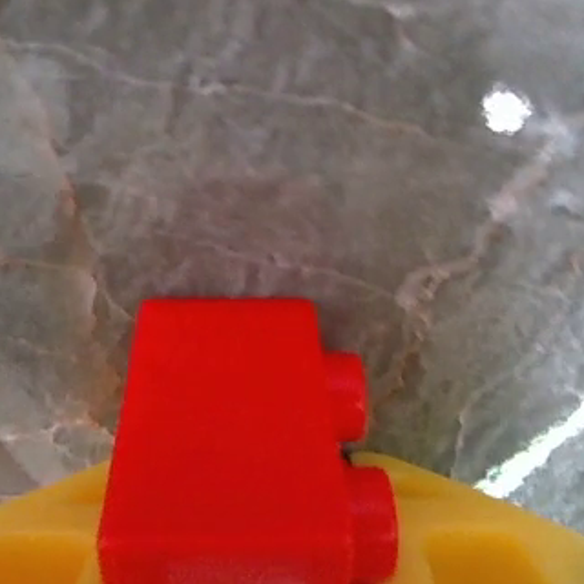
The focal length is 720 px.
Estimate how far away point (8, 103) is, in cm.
6.9
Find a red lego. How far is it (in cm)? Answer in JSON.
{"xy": [241, 531], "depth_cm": 5.8}
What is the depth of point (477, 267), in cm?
7.6
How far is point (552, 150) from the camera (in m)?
0.07
